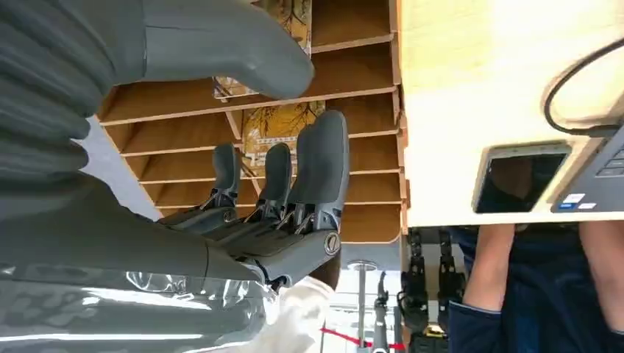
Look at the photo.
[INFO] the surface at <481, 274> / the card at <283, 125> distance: 0.685 meters
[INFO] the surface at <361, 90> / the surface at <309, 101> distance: 0.039 meters
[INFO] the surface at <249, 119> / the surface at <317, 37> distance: 0.070 meters
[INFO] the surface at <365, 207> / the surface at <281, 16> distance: 0.144 meters
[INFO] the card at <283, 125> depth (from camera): 0.197 meters
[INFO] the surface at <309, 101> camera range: 0.195 meters
